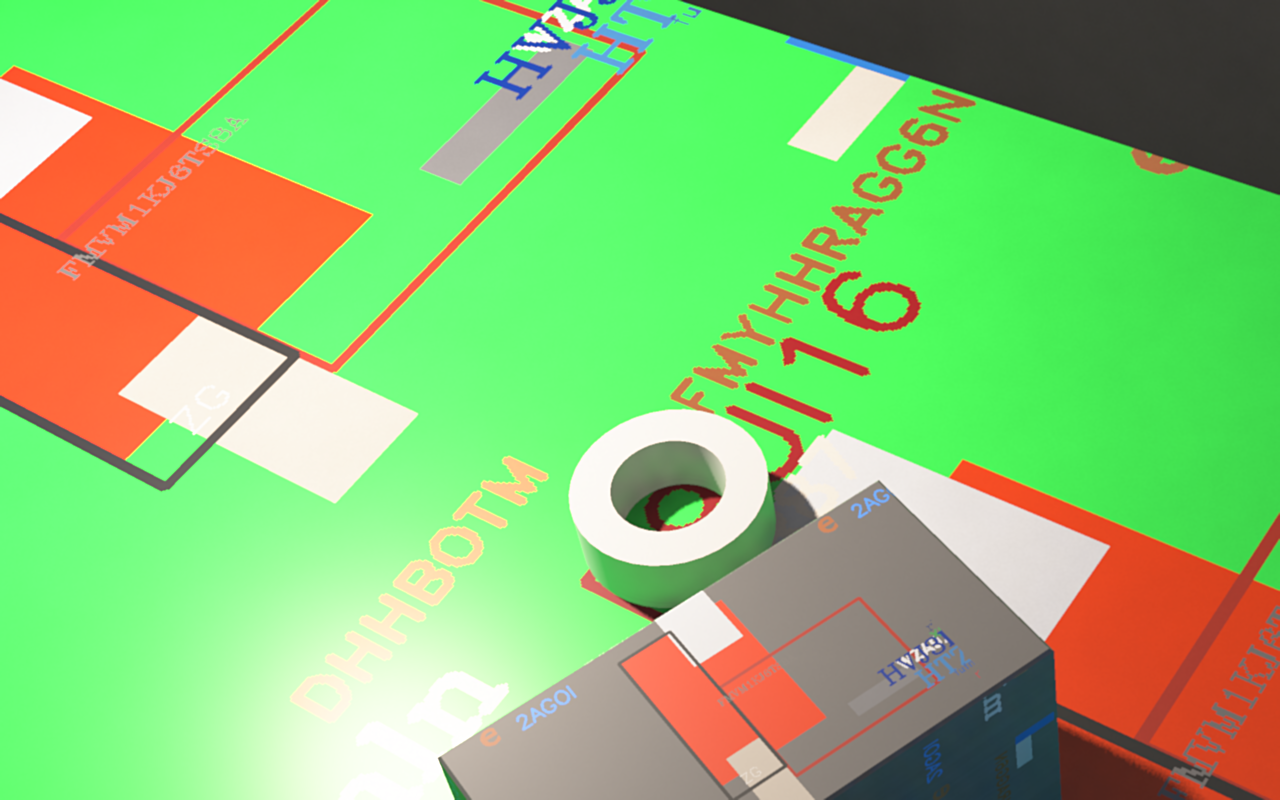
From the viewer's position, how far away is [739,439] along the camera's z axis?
62.3 centimetres

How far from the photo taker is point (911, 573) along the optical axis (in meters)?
0.52

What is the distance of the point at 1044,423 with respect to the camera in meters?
0.63

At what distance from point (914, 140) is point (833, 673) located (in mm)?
261

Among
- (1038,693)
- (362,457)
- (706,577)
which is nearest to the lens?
(1038,693)

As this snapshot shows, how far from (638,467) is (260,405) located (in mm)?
129

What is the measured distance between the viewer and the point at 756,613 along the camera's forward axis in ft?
1.71

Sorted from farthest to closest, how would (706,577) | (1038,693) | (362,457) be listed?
(362,457)
(706,577)
(1038,693)

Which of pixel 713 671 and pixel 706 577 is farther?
pixel 706 577

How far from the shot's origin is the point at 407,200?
0.74m

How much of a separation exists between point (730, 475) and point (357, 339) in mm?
146

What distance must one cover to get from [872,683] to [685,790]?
48 millimetres

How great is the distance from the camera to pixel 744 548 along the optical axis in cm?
60.6

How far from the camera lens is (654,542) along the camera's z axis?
1.980 ft

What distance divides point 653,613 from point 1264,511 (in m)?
0.16

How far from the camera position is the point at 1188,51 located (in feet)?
3.63

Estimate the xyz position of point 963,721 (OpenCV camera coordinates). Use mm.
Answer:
(71, 70, 497)

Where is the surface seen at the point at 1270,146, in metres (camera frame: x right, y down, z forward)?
(0.310, -0.125, 1.118)

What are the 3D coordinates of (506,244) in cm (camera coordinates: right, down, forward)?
(-4.2, -4.9, 71.8)

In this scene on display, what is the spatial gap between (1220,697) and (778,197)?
225 mm

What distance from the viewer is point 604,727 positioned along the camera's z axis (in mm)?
506

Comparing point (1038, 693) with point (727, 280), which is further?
point (727, 280)
